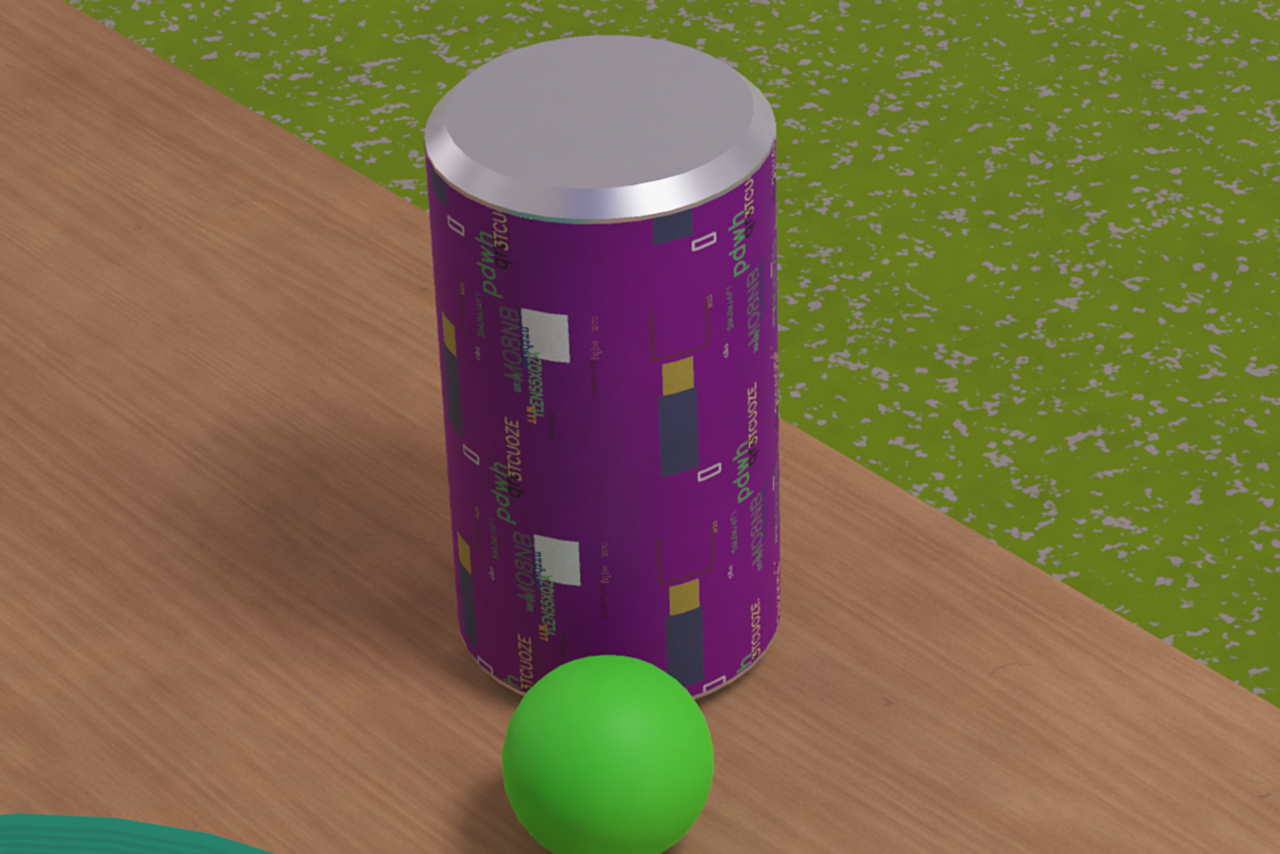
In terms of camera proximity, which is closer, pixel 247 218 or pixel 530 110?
pixel 530 110

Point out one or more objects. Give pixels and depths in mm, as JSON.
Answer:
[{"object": "ball", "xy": [607, 758], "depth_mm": 690}]

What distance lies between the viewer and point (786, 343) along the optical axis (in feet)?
7.796

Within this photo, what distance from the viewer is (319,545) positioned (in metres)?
0.803

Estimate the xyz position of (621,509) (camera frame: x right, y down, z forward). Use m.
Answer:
(-0.004, 0.016, 0.719)

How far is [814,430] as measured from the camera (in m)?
2.296

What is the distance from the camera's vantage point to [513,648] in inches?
29.39

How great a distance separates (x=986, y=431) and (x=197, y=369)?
1.462 m

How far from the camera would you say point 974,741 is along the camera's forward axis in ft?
2.435

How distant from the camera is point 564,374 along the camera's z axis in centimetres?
70.2

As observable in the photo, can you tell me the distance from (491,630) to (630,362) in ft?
0.252

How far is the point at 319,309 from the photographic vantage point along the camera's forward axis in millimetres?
880

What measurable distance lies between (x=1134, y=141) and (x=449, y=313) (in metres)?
1.900

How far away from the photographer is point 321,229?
910 mm

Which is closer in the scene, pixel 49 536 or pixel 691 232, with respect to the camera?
pixel 691 232

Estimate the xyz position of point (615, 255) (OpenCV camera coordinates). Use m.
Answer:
(-0.004, -0.031, 0.687)

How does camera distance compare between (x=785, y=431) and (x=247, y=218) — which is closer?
(x=785, y=431)

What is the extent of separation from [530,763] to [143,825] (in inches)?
2.90
